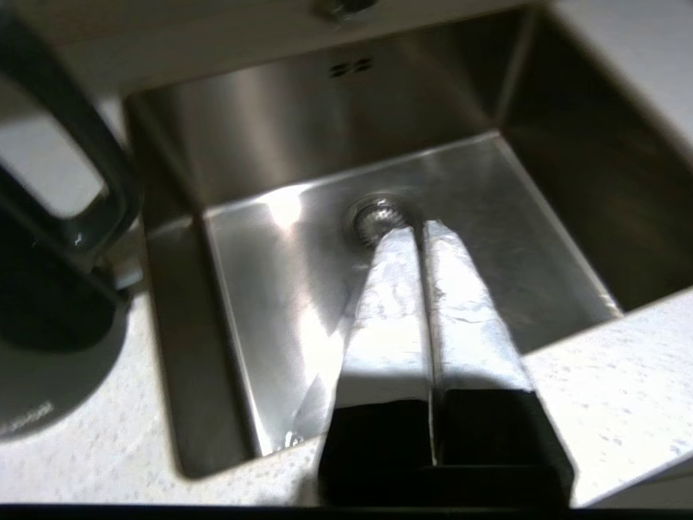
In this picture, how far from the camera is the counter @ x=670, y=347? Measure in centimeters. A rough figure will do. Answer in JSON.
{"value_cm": 32}
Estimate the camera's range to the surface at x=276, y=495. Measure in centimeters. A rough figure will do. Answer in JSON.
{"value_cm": 28}
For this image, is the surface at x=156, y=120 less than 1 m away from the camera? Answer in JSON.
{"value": true}
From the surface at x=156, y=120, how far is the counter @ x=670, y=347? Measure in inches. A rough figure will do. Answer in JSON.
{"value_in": 20}
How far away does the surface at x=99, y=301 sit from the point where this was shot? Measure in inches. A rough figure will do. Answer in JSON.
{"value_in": 12}
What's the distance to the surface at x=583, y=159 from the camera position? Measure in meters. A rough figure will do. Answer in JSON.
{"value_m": 0.55}
